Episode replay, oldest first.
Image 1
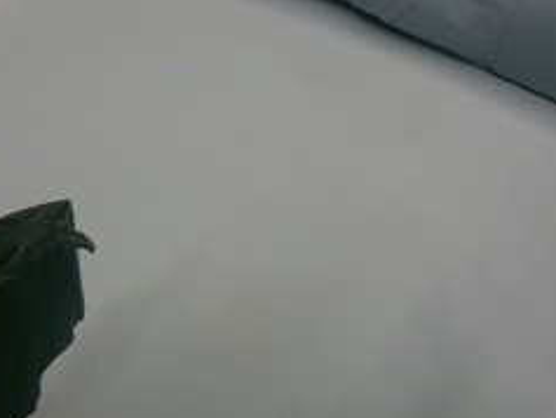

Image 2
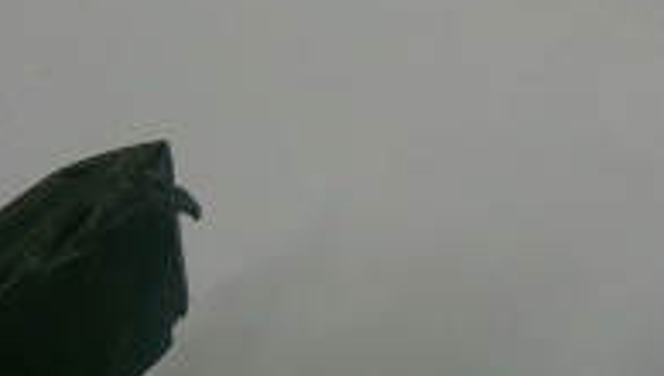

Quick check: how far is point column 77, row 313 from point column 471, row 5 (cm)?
~17.6 cm
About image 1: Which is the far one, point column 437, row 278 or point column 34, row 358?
Point column 437, row 278, I'd say.
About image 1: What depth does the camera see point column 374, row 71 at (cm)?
25.7 cm.
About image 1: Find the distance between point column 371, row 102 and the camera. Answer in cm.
Maybe 24.1 cm.
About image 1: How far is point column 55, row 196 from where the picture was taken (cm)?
Maybe 19.8 cm.
